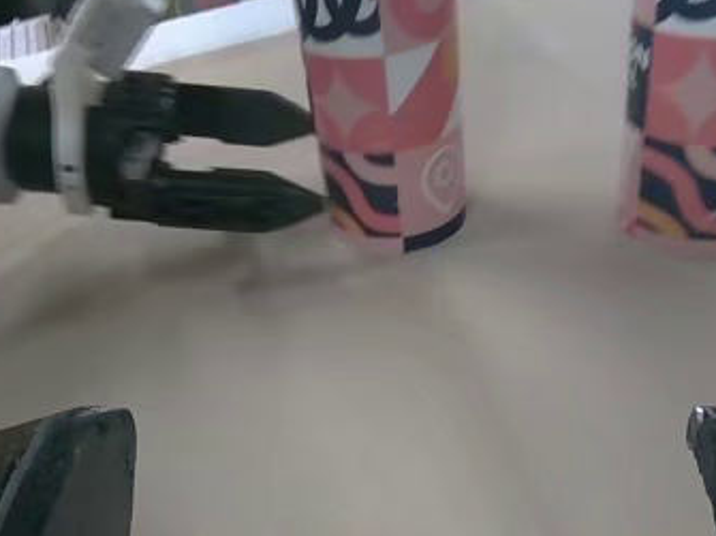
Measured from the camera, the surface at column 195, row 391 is 34.2 centimeters away.
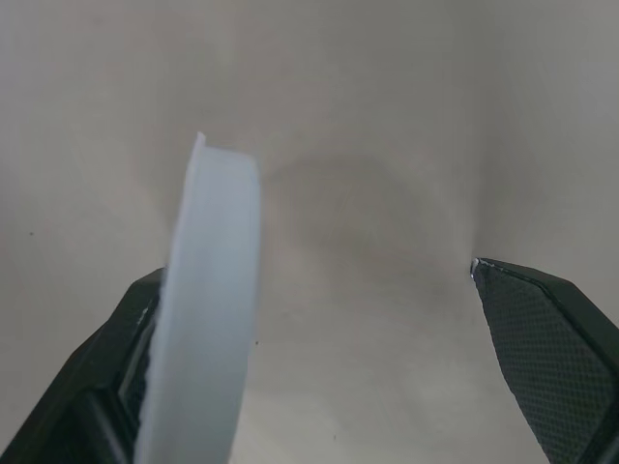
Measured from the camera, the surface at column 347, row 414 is 10.8 centimeters away.
